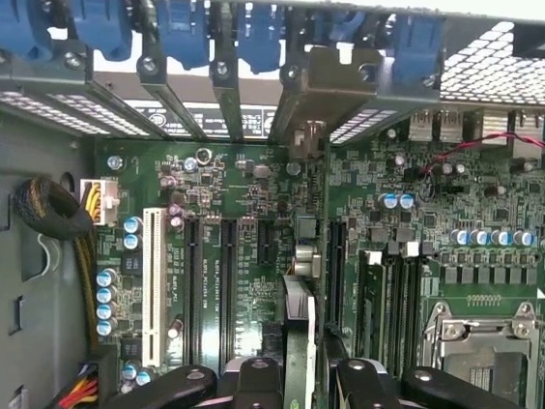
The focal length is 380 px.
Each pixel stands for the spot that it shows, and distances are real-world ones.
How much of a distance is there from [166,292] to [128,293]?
0.021 metres

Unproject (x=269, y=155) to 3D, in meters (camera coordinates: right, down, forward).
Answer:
(-0.002, -0.028, 0.221)

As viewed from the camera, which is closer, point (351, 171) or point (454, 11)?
point (454, 11)

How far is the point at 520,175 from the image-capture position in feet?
0.752

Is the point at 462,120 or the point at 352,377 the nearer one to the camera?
the point at 352,377

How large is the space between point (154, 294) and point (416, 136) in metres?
0.169

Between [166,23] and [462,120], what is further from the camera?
[462,120]

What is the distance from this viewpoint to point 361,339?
22.4cm

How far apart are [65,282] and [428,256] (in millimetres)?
203

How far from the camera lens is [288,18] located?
101 mm

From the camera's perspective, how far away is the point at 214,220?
0.219 metres

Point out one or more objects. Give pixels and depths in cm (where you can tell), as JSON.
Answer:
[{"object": "blue clips", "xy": [183, 23], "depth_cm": 9.4}, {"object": "gpu", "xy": [299, 329]}, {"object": "motherboard", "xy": [236, 202], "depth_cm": 22.0}]

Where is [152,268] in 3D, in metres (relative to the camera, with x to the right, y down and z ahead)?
(-0.066, 0.035, 0.209)

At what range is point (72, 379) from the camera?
0.650ft

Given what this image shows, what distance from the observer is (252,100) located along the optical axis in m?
0.223

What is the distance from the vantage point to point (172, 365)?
0.217m

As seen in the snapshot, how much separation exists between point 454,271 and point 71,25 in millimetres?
221

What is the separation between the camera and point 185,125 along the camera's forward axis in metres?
0.176
